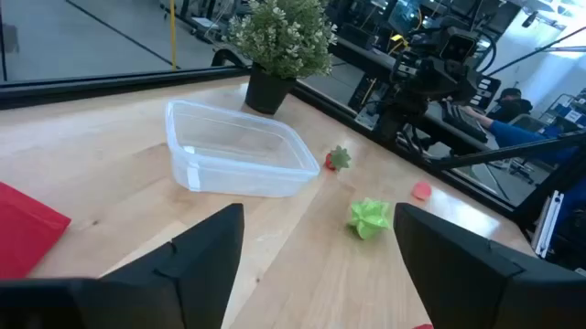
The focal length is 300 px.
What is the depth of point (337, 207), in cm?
40.2
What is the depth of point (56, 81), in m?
0.329
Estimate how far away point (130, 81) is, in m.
0.416
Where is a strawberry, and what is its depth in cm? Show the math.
Position in the image: (339, 158)
Edges: (335, 170), (340, 147)
Span in the image = sqrt((340 - 335)^2 + (170 - 147)^2) = 24 px
Actual span ≈ 3.8 cm
Distance from the camera = focal length * actual span / span in the image = 300 * 3.8 / 24 = 47.5 cm
